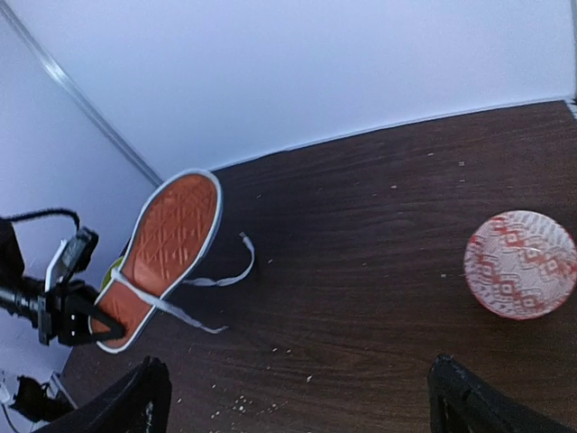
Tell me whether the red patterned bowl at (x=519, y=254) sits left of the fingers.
no
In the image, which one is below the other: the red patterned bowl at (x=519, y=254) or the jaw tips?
the jaw tips
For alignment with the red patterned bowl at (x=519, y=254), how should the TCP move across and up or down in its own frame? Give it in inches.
9 to the right, 2 down
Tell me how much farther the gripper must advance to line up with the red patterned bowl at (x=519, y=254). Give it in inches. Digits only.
6
